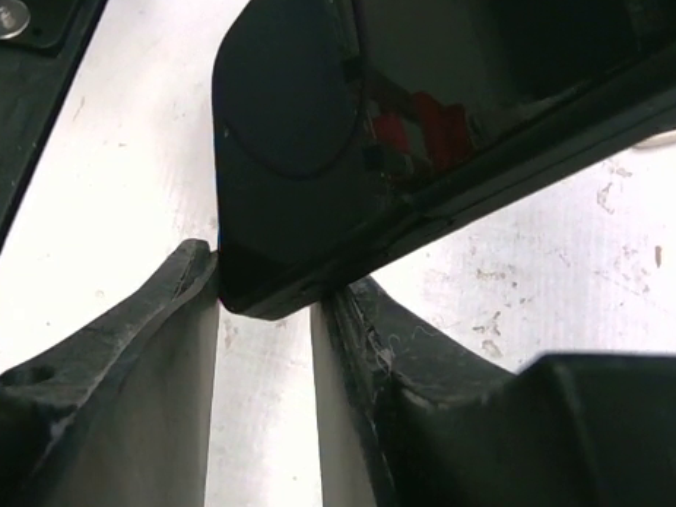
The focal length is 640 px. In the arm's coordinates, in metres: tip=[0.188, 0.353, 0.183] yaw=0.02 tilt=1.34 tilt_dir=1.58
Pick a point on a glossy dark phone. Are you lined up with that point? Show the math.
Glossy dark phone: at (429, 84)
Going straight down, the gripper lands at: (264, 262)
Gap right in the picture: about 0.020 m
Gap up in the picture: about 0.001 m
Picture right, in the arm's axes = (cos(yaw), sin(yaw)) = (cos(0.02), sin(0.02)) = (1.000, 0.020)
Picture up, in the arm's axes = (-sin(yaw), cos(yaw)) = (-0.020, 1.000)
Move = gap right * picture right + gap up * picture up = 0.020 * (1.000, 0.020) + 0.001 * (-0.020, 1.000) = (0.020, 0.001) m
New position = tip + move = (0.188, 0.353) + (0.020, 0.001) = (0.208, 0.354) m
Distance to move = sqrt(0.020^2 + 0.001^2) = 0.02002 m
Lined up (within 0.02 m)? 0.02002 >= 0.02, so no
